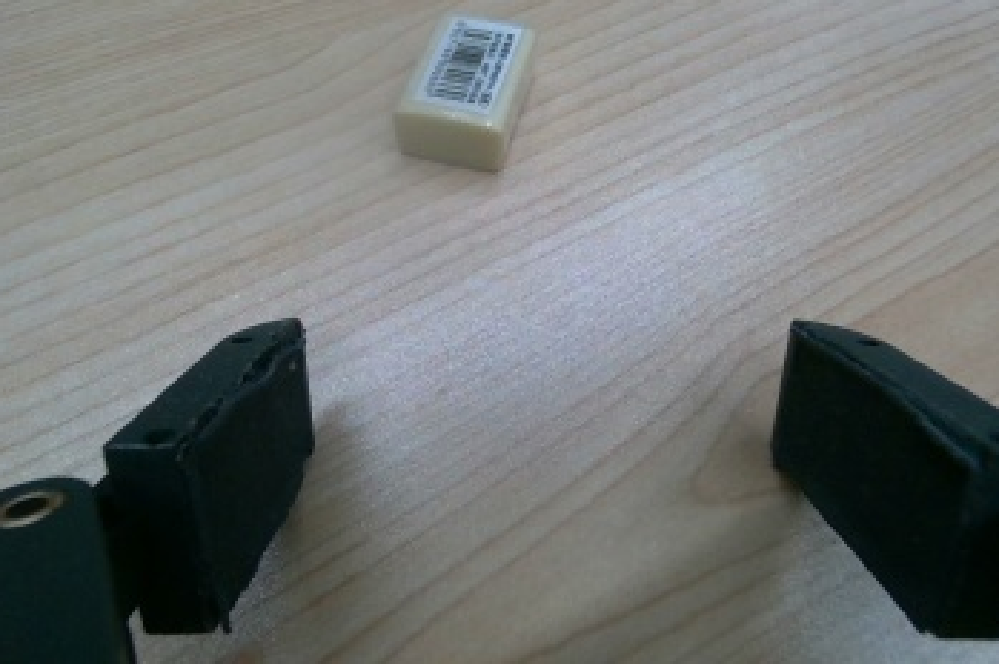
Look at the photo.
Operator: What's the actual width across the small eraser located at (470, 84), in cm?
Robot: It measures about 2.3 cm.
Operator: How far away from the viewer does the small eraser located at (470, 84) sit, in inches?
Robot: The small eraser located at (470, 84) sits about 5.0 in away.
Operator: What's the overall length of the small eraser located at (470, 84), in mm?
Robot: Somewhere around 33 mm.
